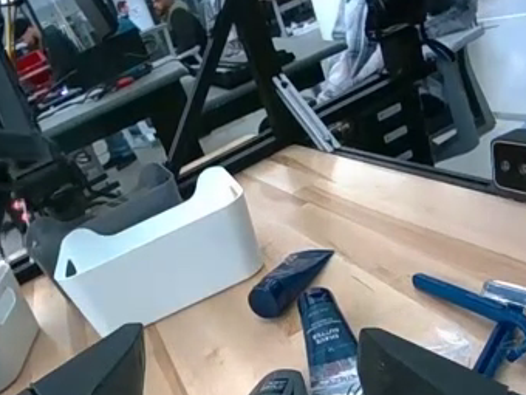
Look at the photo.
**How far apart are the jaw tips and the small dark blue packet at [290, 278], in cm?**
About 29.8 cm

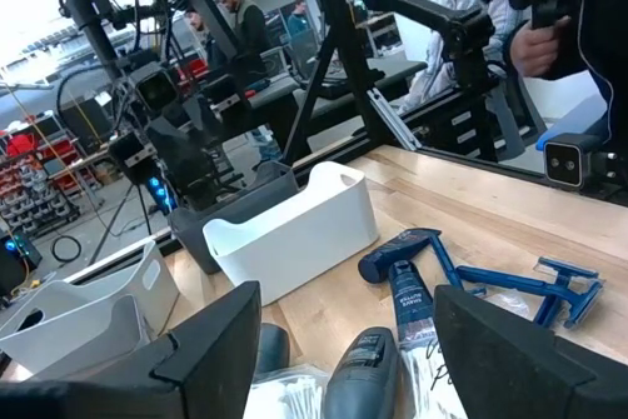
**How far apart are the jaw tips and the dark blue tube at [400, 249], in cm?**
About 30.2 cm

